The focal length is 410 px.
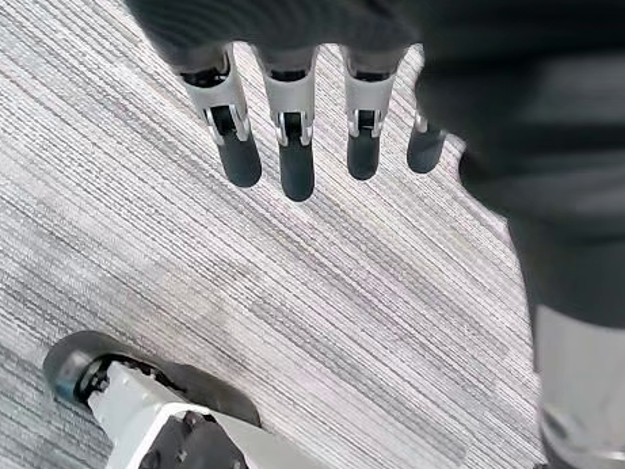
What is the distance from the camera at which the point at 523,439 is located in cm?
49.8

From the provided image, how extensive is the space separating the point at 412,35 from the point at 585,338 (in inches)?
2.18

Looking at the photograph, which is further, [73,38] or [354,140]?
[73,38]

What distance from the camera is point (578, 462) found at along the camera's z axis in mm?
71

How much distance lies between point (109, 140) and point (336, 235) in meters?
0.255

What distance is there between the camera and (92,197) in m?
0.410

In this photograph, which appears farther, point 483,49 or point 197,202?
point 197,202

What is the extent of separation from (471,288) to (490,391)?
129 millimetres

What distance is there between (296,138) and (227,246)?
0.979ft

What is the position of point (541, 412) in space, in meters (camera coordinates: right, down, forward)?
(0.044, 0.034, 0.076)

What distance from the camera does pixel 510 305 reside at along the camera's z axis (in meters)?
0.533

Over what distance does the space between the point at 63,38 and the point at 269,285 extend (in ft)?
1.049

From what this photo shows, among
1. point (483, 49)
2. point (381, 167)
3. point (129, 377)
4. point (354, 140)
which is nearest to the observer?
point (483, 49)

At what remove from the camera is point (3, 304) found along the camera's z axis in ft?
1.230

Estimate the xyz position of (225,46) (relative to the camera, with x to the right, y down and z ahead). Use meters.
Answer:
(-0.020, -0.044, 0.100)

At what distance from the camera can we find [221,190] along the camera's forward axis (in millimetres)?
444

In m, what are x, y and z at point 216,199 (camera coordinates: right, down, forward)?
(-0.102, -0.037, 0.441)

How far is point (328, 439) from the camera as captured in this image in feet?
1.395

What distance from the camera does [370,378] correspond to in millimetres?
454

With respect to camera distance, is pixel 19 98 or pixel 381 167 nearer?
pixel 19 98

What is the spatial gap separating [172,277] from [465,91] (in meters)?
0.399

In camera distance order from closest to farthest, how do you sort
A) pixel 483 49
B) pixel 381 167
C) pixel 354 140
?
pixel 483 49, pixel 354 140, pixel 381 167

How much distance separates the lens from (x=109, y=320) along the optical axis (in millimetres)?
392
